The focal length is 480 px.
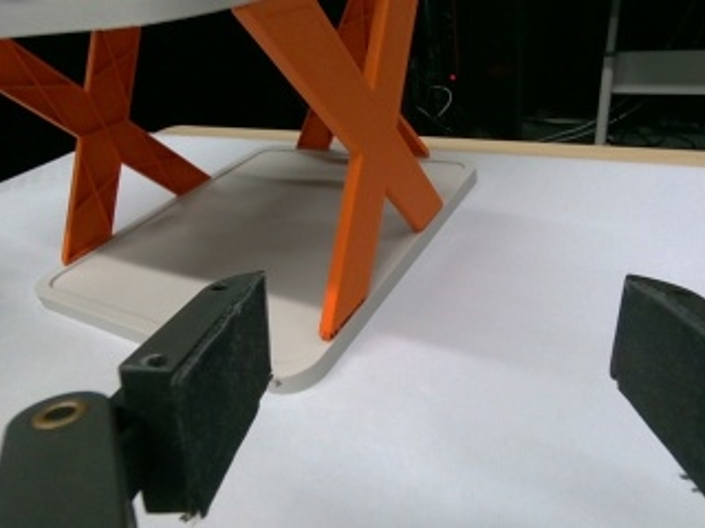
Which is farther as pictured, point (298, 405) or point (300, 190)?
point (300, 190)

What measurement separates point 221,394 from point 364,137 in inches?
7.00

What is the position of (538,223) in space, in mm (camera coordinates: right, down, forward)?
(127, -28, 317)

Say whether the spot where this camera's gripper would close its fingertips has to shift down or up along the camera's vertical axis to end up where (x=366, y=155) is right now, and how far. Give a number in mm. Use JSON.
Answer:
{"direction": "up", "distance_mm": 60}

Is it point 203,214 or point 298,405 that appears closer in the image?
point 298,405

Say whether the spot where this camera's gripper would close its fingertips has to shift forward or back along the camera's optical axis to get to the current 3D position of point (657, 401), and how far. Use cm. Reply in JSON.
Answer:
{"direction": "back", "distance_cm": 3.0}

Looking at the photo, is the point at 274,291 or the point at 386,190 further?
the point at 274,291

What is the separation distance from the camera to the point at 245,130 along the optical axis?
67.8cm

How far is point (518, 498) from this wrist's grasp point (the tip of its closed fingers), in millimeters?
108

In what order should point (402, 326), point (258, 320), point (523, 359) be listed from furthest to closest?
point (402, 326), point (523, 359), point (258, 320)

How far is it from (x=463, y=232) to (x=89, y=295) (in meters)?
0.253

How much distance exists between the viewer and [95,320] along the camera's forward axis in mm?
308

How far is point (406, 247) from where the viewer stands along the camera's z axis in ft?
0.990

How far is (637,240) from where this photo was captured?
0.918 ft

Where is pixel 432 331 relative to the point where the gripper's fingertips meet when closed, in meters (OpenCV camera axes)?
(0.024, 0.029, 0.140)

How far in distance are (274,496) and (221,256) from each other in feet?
0.614

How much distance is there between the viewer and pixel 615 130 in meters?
1.940

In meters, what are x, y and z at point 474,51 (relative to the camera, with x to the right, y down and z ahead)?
(0.473, -0.822, 1.811)

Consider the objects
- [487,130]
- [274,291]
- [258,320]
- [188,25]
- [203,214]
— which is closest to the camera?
[258,320]

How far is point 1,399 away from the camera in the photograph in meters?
0.275

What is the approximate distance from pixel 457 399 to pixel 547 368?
45 mm

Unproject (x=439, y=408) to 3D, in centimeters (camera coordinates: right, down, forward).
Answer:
(3.9, 6.4, 21.0)

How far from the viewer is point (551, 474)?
175mm

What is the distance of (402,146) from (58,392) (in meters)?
0.229

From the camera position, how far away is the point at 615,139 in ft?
6.249

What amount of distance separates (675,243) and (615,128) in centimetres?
198.3

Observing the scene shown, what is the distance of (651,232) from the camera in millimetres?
285
